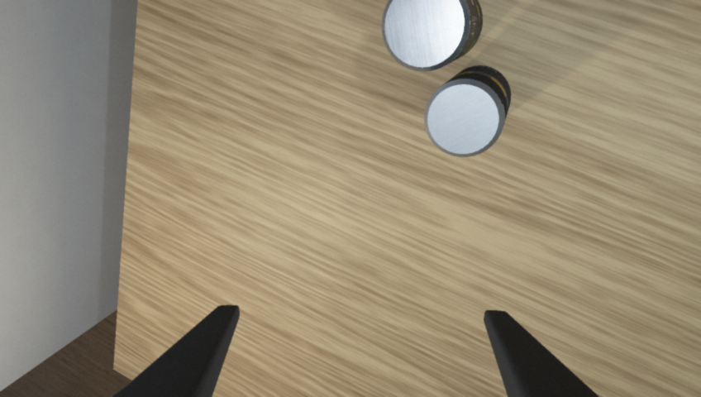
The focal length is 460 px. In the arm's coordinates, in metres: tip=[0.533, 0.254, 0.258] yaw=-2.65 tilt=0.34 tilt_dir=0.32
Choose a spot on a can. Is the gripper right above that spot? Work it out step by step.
Can: pixel (468, 112)
Spot straight below the gripper: (480, 110)
Gap right in the picture ≈ -0.009 m
Gap up in the picture ≈ -0.002 m
Picture right, in the arm's axes = (cos(yaw), sin(yaw)) = (cos(-2.65), sin(-2.65)) = (-0.882, -0.472)
Picture up, in the arm's axes = (-sin(yaw), cos(yaw)) = (0.472, -0.882)
Move = gap right × picture right + gap up × picture up = -0.009 × (-0.882, -0.472) + (-0.002) × (0.472, -0.882) = (0.007, 0.006) m
New position = tip + move = (0.533, 0.254) + (0.007, 0.006) = (0.540, 0.260) m
Distance to move = √(0.007² + 0.006²) = 0.009 m
Lined up (within 0.02 m)? 0.009 < 0.02, so yes
